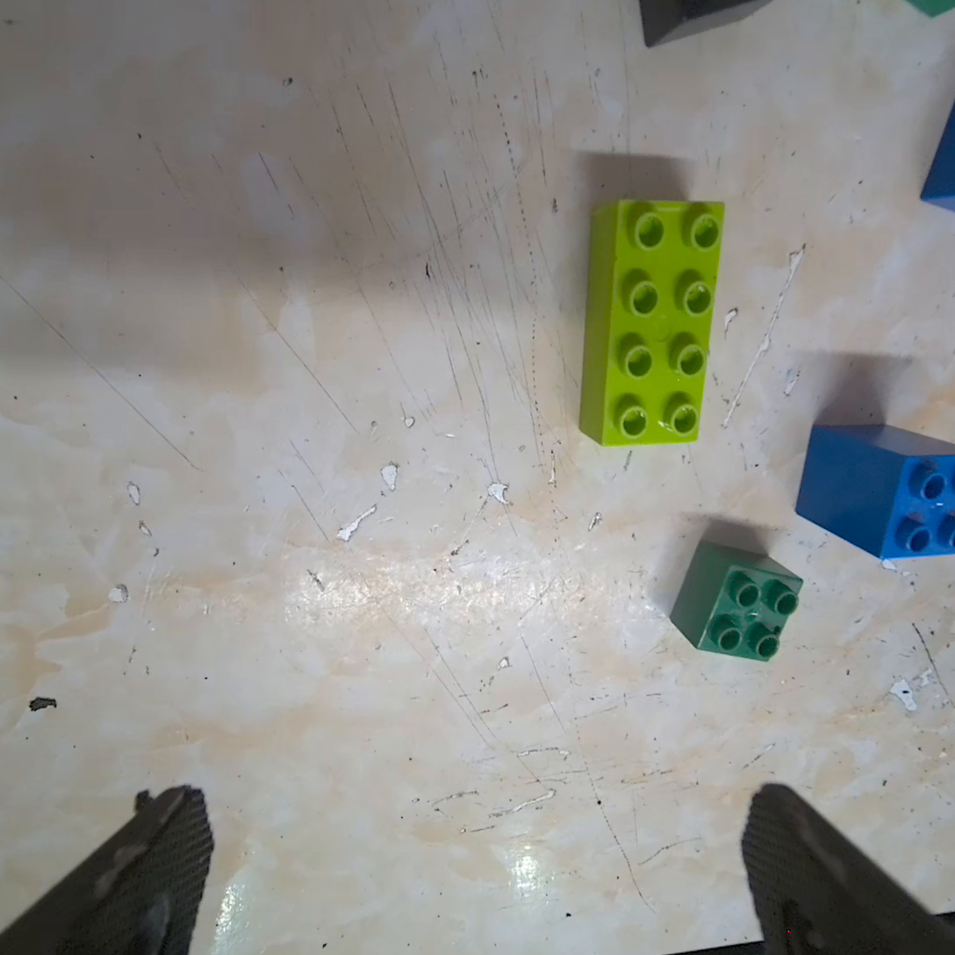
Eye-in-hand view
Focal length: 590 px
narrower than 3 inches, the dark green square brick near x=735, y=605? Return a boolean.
True
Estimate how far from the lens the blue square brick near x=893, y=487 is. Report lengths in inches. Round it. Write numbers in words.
Seven inches
